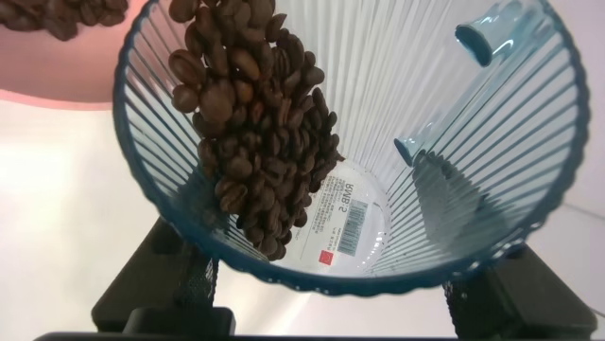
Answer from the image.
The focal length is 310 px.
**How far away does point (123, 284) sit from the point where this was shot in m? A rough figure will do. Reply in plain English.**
About 0.07 m from the camera.

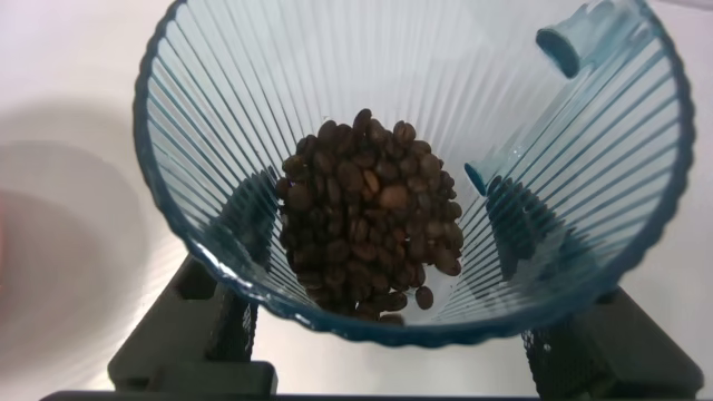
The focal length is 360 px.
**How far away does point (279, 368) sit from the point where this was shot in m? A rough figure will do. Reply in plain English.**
About 0.17 m from the camera.

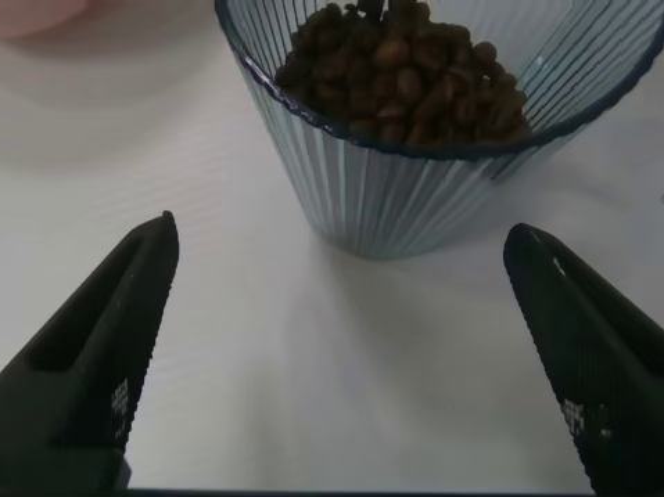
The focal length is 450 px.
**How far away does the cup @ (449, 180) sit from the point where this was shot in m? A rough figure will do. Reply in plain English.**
About 0.10 m from the camera.

